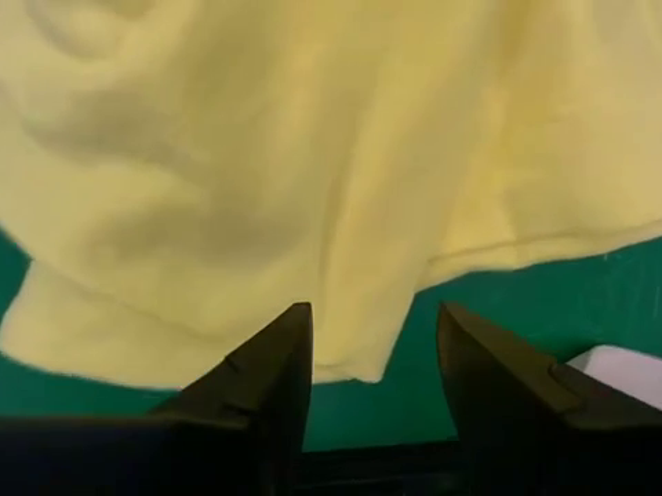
- What's the distance from my viewpoint to point 655,69 in m?
= 0.132
- Depth to point 499,341, please. I need it in m.
= 0.080
- Please determine whether point 578,228 is closer to the camera than point 615,365.
= yes
- Between point 578,228 and point 426,438, what's the distance in m?
= 0.112
- Which is farther from the spot the photo was taken from, point 371,248 or point 426,438?
= point 426,438
- I'm wondering how far point 371,248 is from point 510,199. I need it in m.
= 0.048
- So how far away from us is point 510,199 in this picture in m?
= 0.143
